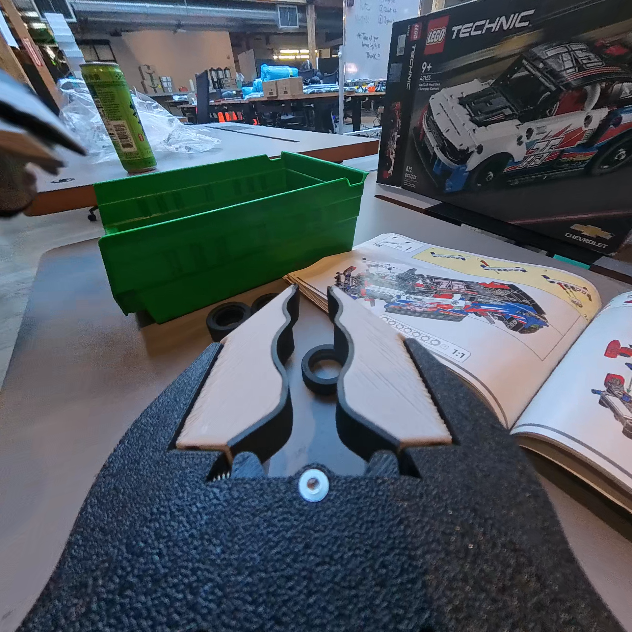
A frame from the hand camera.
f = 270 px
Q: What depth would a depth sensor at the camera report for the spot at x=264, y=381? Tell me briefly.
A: About 79mm.
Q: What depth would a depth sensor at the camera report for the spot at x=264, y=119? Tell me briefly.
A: About 3332mm.
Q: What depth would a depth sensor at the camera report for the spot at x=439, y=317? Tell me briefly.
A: About 227mm.
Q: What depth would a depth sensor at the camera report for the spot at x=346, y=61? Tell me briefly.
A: About 2419mm.
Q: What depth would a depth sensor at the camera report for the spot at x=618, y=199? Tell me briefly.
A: About 315mm.
